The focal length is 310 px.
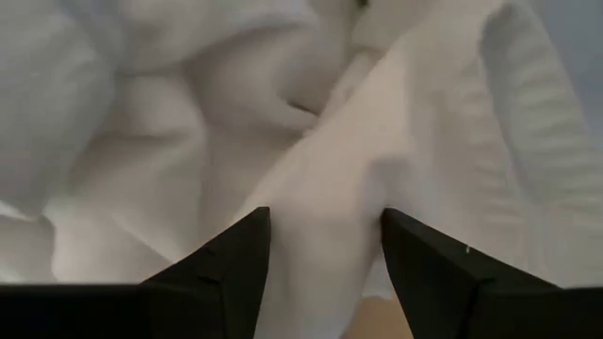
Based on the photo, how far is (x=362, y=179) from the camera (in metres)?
0.106

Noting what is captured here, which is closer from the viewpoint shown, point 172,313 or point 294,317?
point 172,313

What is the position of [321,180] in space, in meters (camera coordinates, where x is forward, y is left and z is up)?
(0.109, -0.008, -0.004)

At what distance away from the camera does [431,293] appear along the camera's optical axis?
2.81 inches

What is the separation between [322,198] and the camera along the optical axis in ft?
0.348

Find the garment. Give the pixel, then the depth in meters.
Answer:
(325, 217), 0.104 meters

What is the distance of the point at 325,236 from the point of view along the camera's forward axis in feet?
0.338

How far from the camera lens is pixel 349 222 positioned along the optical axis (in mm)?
102

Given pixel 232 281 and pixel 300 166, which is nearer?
pixel 232 281

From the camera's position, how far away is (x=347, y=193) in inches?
4.12

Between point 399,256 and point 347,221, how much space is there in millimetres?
21

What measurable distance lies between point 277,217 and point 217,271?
0.156 ft

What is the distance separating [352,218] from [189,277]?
0.059 m

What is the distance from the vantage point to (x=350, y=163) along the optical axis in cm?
10.9

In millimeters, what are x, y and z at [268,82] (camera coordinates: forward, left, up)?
(133, 14, 39)

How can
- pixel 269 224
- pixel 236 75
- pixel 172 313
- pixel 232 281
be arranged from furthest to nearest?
pixel 236 75
pixel 269 224
pixel 232 281
pixel 172 313

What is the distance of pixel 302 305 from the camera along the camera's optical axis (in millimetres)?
104

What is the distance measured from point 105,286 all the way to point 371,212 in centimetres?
8.4
